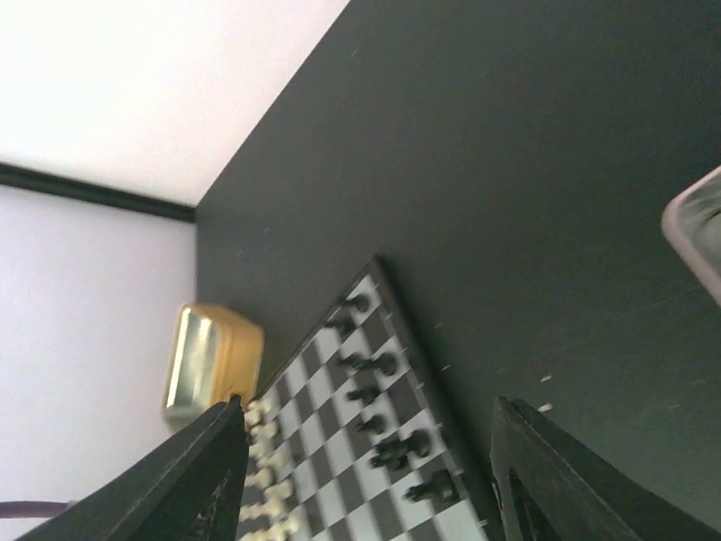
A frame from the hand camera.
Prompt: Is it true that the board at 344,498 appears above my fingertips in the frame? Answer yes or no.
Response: no

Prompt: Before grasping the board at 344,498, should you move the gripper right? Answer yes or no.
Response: no

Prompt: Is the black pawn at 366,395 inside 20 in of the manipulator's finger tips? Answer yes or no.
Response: yes

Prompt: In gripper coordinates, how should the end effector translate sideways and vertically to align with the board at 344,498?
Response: 1.6 cm left and 26.2 cm down

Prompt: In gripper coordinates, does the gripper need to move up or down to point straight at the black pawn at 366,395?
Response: down

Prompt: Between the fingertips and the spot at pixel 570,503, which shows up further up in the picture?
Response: the fingertips

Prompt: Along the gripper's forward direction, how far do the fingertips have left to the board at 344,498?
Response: 17.8 cm

